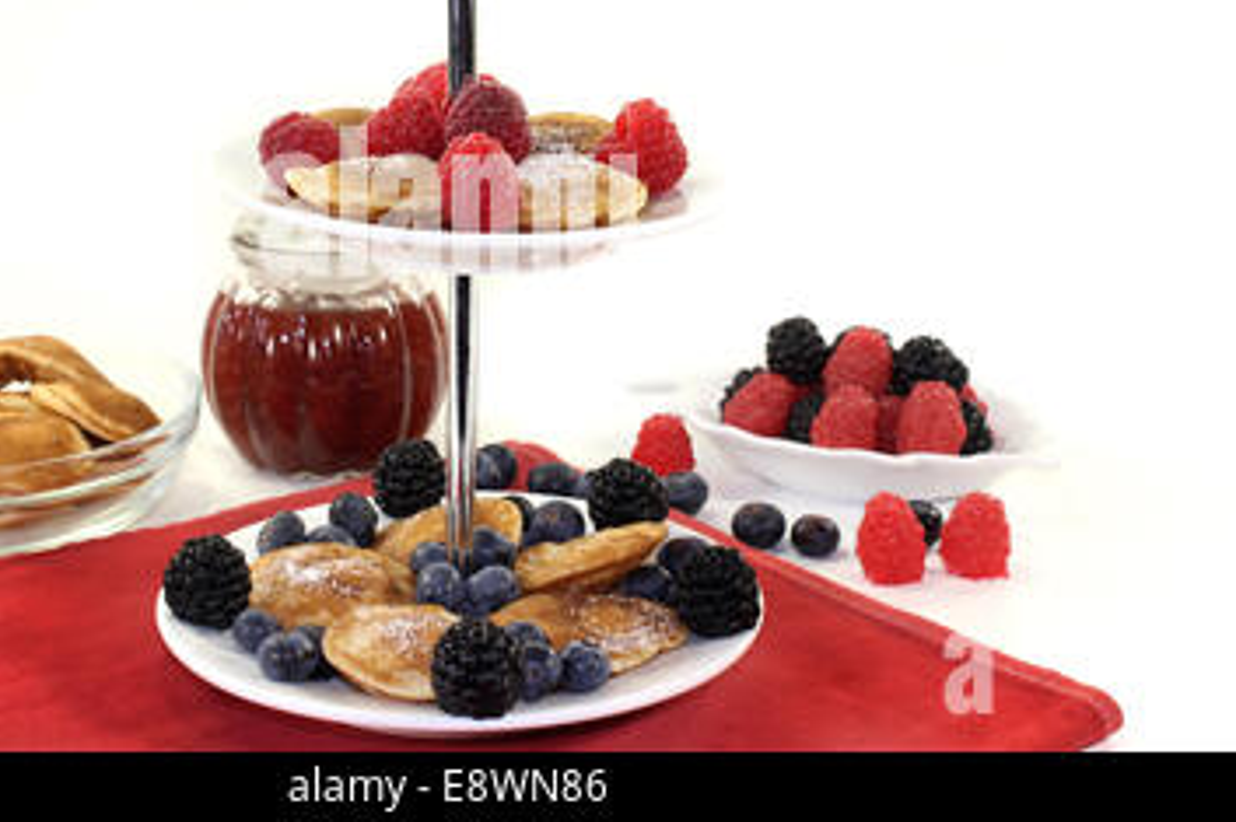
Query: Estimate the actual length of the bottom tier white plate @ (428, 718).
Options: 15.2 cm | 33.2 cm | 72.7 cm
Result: 15.2 cm
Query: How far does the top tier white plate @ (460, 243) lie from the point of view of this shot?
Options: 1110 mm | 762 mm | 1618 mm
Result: 762 mm
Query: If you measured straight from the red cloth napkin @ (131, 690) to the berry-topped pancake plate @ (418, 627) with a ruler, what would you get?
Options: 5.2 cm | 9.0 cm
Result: 9.0 cm
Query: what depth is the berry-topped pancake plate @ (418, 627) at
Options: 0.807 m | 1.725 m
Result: 0.807 m
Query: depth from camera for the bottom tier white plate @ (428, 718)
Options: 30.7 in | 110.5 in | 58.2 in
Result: 30.7 in
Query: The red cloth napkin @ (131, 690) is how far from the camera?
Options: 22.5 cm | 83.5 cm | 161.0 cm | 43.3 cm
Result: 83.5 cm
